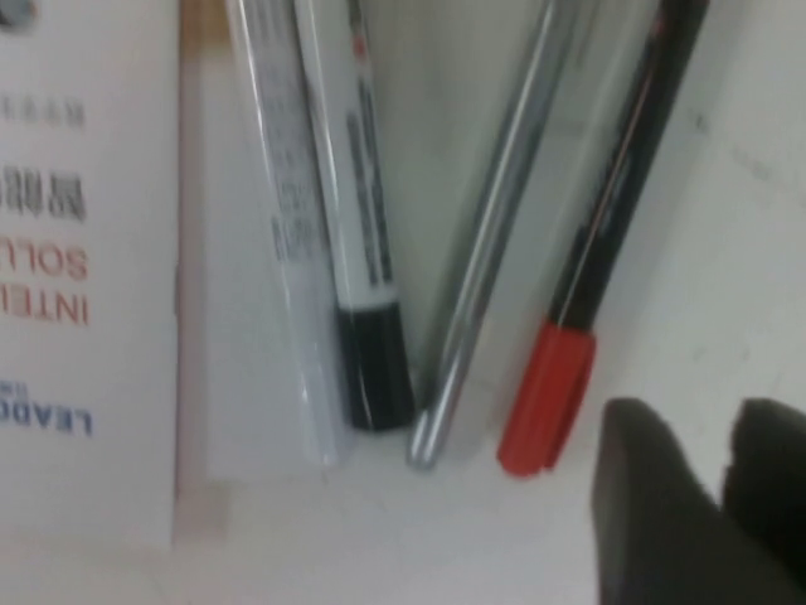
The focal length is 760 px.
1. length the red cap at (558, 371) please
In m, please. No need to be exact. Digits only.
0.04
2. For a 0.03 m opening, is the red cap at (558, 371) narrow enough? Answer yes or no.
Yes.
